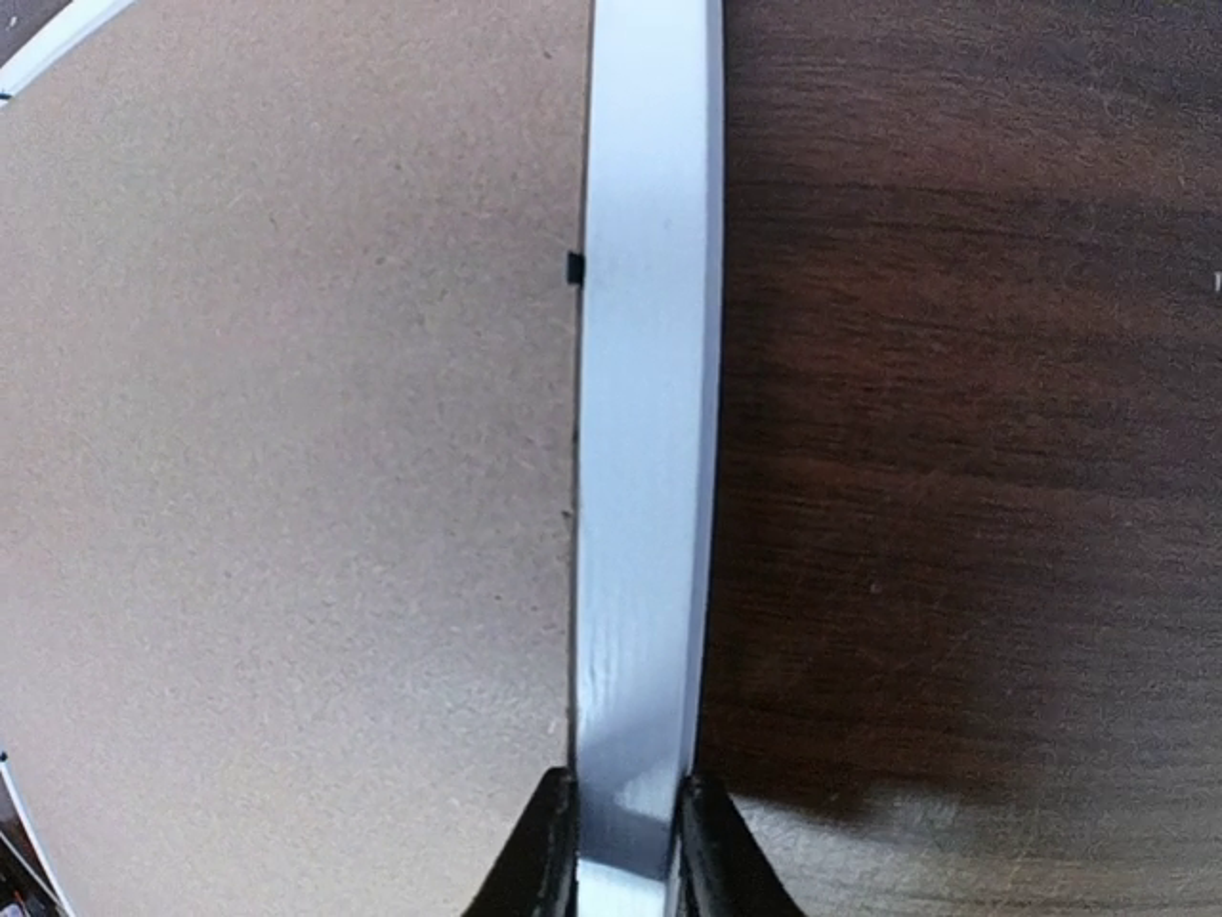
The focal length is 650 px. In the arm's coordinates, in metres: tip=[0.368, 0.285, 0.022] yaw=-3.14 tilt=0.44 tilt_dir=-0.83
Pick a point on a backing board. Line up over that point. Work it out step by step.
Backing board: pixel (285, 476)
Going straight down, the gripper lands at: (630, 801)
Error right in the picture ≈ -0.070 m
Error up in the picture ≈ 0.049 m
Picture right, in the arm's axes = (cos(yaw), sin(yaw)) = (cos(-3.14), sin(-3.14)) = (-1.000, -0.002)
Picture up, in the arm's axes = (-sin(yaw), cos(yaw)) = (0.002, -1.000)
Move = error right * picture right + error up * picture up = -0.070 * (-1.000, -0.002) + 0.049 * (0.002, -1.000) = (0.070, -0.049) m
Target = tip + move = (0.368, 0.285) + (0.070, -0.049) = (0.438, 0.236) m
Distance to move = sqrt(0.070^2 + (-0.049)^2) = 0.085 m
Lined up before the move (within 0.02 m)? 0.085 >= 0.02, so no
